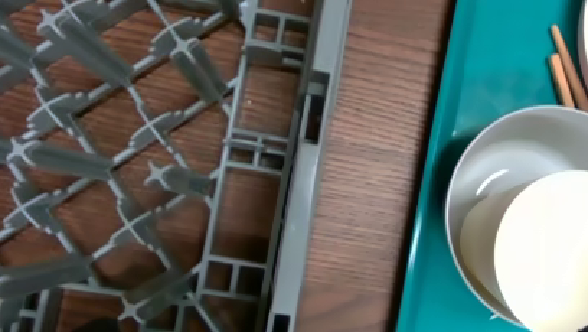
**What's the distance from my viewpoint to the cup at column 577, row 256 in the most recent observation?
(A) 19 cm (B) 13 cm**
A

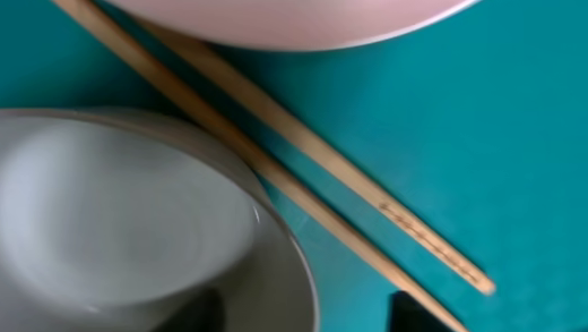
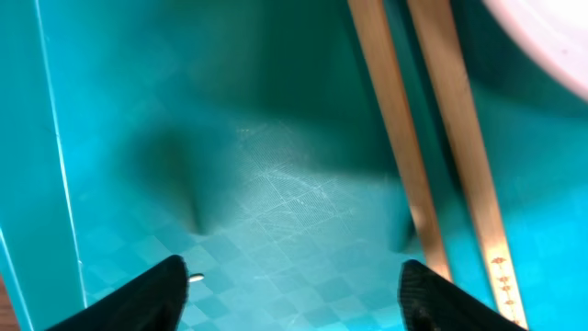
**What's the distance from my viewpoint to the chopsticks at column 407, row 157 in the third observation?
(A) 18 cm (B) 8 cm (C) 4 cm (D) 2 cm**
B

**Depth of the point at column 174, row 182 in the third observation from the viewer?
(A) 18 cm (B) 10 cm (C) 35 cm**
B

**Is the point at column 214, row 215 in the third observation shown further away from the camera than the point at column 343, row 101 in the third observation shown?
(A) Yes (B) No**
A

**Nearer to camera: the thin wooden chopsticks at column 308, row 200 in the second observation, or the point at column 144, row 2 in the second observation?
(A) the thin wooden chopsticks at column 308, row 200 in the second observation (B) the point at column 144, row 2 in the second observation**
B

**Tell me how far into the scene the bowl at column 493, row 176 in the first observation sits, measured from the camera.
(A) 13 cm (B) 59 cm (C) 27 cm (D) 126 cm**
C

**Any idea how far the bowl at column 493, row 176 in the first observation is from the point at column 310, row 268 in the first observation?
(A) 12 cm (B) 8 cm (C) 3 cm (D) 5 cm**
A

